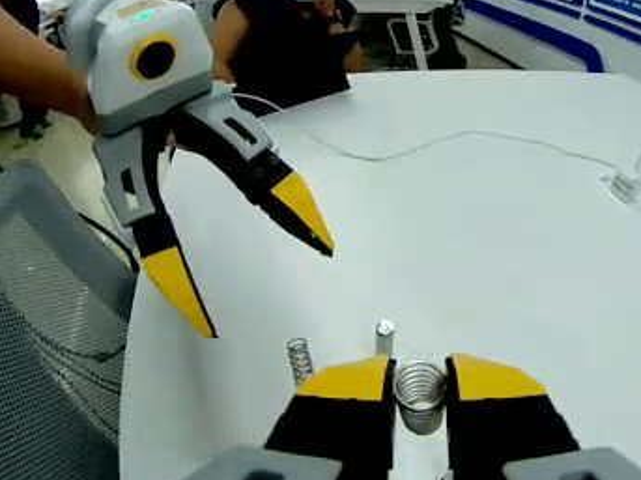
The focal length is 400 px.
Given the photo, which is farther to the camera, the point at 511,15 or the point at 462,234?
the point at 511,15

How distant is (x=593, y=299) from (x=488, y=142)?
0.315 metres

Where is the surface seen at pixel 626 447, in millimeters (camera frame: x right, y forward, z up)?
(203, 194, -168)

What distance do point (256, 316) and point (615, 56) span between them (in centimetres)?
279.2

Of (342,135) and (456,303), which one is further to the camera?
(342,135)

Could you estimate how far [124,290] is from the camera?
1.190 feet

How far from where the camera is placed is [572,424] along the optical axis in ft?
0.725

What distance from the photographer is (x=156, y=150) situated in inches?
8.97

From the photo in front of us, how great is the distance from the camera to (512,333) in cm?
29.2

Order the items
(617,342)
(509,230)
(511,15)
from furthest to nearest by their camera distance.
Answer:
(511,15)
(509,230)
(617,342)

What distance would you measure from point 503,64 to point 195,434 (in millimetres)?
3928

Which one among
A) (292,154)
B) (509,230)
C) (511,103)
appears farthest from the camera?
(511,103)

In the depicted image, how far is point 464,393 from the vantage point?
0.284 feet

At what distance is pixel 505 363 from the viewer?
273 mm

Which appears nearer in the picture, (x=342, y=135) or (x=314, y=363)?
(x=314, y=363)

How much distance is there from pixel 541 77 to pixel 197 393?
0.948 meters

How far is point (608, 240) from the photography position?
35.6 centimetres

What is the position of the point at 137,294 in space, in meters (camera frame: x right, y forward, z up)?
(-0.181, 0.355, -0.058)

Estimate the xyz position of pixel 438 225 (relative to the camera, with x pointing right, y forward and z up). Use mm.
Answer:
(124, 403, 15)

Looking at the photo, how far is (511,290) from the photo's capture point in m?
0.327

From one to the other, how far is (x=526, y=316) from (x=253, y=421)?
0.237 m

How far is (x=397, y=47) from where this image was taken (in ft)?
7.226

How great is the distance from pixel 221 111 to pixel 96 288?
9.27 inches
